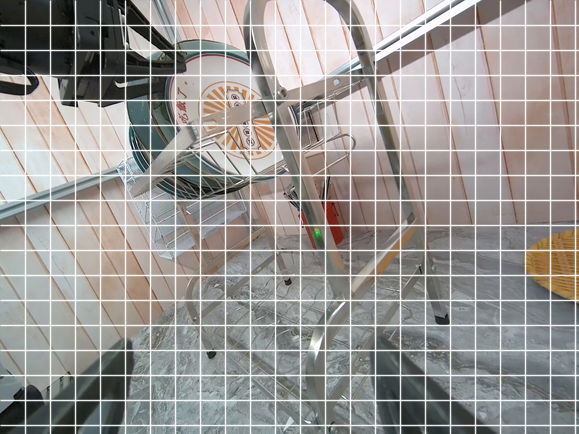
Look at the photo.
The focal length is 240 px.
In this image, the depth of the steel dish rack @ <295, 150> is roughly 7.7 inches.
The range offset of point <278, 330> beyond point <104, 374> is 15.7 inches.
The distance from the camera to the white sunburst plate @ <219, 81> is 12.4 inches.
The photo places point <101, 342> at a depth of 25.4 inches.
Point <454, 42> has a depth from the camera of 19.1 inches.
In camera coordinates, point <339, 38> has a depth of 23.1 inches.
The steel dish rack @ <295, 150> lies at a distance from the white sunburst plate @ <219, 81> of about 7.8 inches.
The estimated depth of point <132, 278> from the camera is 28.1 inches.
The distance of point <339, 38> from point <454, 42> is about 8.9 inches.
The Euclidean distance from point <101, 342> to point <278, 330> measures 23.0 inches.
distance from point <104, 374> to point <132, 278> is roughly 31.7 inches
